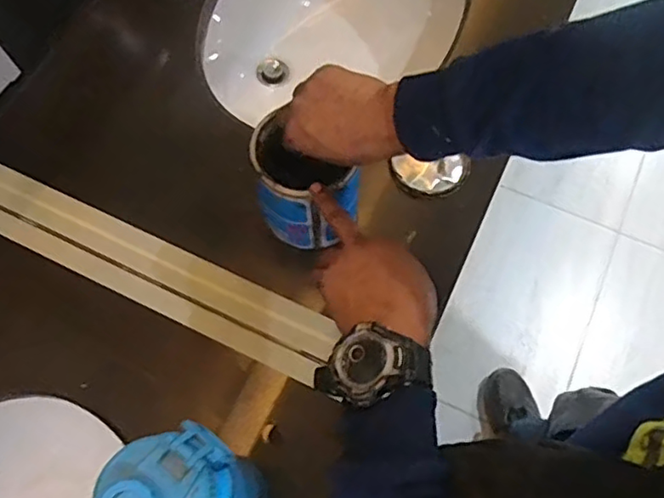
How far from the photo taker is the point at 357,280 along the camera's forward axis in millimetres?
440

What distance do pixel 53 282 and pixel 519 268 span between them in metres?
1.224

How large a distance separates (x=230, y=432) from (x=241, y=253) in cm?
19.4

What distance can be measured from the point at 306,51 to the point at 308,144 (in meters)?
0.557

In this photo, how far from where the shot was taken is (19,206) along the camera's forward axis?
69.4cm

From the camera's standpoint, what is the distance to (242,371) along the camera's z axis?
62.0 centimetres

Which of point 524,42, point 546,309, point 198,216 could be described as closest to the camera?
point 524,42

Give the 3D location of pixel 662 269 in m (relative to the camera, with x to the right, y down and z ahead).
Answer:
(0.874, 0.055, 1.544)

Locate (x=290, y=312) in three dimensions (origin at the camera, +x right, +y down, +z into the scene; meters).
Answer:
(-0.045, 0.068, 0.643)

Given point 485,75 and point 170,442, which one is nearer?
point 170,442

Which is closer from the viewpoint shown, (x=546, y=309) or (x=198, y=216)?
(x=198, y=216)

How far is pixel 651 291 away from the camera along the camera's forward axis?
1.542 meters

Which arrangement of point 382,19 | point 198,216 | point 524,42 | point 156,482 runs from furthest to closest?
1. point 382,19
2. point 198,216
3. point 524,42
4. point 156,482

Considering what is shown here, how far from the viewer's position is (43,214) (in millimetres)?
691

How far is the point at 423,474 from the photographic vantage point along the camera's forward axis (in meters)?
0.357

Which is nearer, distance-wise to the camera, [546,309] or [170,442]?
[170,442]

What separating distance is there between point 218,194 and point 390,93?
11.28 inches

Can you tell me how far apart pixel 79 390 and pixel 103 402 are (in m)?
0.028

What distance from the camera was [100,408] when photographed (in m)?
0.610

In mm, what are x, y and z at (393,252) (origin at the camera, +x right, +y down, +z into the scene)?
(46, 3, 445)

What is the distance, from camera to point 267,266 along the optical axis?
66.5cm

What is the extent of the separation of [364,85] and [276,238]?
0.749 feet

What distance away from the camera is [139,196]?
2.293ft
